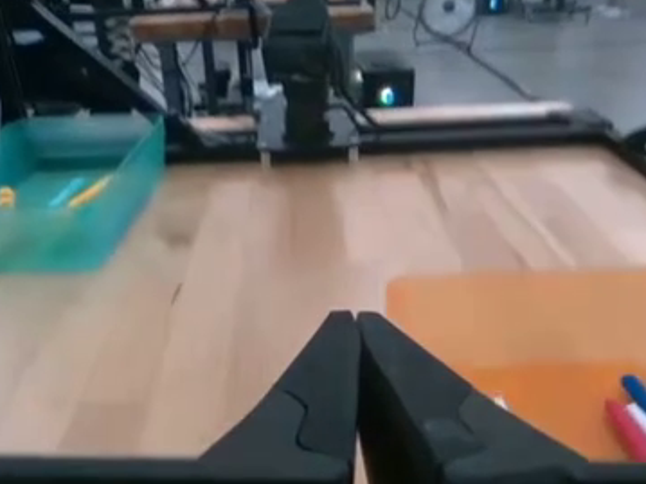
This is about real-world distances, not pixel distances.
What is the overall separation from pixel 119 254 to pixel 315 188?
0.221 metres

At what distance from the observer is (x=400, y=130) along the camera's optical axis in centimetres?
74.7

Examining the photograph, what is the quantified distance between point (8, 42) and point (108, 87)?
12.0 centimetres

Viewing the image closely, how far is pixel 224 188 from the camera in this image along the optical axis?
648 mm

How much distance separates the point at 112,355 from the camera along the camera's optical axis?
0.400 meters

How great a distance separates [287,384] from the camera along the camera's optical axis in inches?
2.98

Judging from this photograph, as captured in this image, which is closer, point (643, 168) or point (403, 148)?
point (643, 168)

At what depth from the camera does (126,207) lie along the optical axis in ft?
1.824

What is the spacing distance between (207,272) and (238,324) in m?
0.082

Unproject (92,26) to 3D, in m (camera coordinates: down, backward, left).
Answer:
(-0.761, -2.058, 0.813)

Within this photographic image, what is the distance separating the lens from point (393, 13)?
15.288 feet

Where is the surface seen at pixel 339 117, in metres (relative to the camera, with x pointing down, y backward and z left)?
(-0.160, -0.767, -0.020)

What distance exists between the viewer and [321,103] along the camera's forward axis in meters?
0.704

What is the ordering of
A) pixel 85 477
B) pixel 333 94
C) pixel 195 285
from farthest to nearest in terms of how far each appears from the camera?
pixel 333 94
pixel 195 285
pixel 85 477

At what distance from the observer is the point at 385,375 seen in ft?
0.263

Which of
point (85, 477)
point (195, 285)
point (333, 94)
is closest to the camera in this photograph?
point (85, 477)

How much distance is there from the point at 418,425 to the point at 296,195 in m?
0.561

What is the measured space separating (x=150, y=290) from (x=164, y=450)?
0.173 meters

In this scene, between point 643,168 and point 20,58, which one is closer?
point 643,168

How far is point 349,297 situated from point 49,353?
22.0 centimetres

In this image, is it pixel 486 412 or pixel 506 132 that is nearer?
pixel 486 412

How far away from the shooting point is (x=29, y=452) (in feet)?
1.067

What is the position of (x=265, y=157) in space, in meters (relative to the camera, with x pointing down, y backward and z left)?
(-0.100, -0.702, 0.069)
